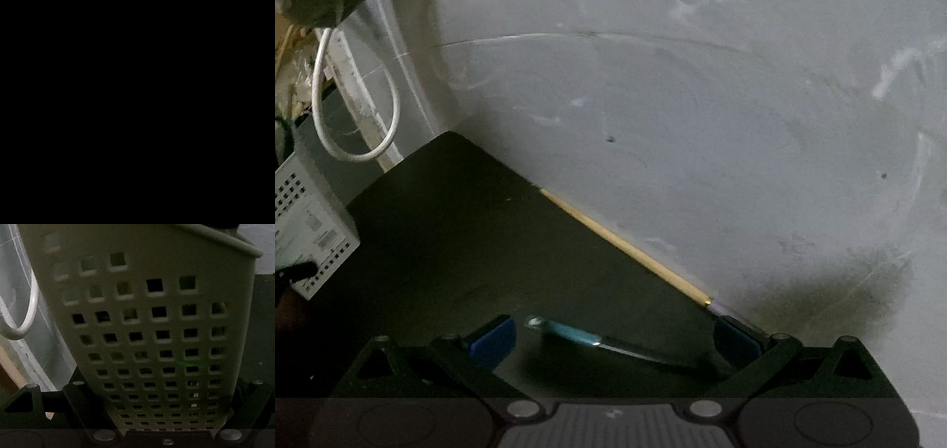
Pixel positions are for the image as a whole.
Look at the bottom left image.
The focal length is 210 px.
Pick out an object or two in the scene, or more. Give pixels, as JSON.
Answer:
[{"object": "pale grey perforated plastic caddy", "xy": [148, 307]}]

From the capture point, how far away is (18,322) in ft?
1.613

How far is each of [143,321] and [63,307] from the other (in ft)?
0.083

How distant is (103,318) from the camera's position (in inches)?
2.65

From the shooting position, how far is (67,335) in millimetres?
72

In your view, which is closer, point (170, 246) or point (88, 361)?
point (170, 246)

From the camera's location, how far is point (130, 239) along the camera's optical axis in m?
0.049

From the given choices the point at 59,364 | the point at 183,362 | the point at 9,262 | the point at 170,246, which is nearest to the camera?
the point at 170,246

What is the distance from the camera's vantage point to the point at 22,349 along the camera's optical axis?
50.9 centimetres

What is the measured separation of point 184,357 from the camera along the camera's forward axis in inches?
2.83

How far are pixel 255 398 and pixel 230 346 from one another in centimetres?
2.8

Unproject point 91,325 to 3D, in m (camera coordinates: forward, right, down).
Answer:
(0.068, -0.015, -0.003)

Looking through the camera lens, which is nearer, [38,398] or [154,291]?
[154,291]

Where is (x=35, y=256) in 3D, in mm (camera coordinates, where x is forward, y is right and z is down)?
(54, -30, -22)

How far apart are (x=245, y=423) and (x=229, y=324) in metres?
0.034

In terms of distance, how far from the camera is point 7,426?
0.060 metres

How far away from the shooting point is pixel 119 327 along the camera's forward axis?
0.218 feet
